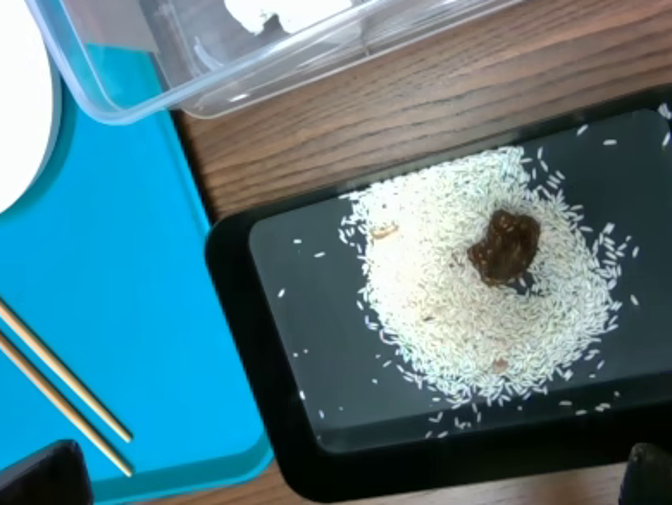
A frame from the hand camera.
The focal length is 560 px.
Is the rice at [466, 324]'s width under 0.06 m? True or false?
False.

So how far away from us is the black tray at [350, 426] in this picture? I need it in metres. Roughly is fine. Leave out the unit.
0.37

